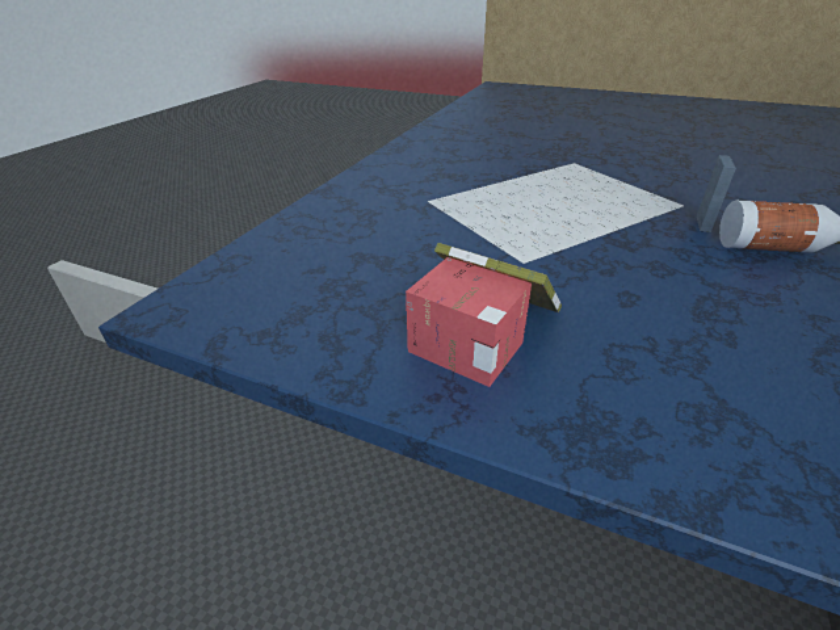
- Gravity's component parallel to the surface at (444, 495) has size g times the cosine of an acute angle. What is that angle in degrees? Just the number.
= 90
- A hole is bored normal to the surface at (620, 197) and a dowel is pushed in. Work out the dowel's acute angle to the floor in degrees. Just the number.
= 90
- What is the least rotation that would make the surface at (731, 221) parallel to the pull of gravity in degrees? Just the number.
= 0
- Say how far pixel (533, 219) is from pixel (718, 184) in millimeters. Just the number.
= 219
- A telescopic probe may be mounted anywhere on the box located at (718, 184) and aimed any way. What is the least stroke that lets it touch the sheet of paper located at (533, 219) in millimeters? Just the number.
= 31
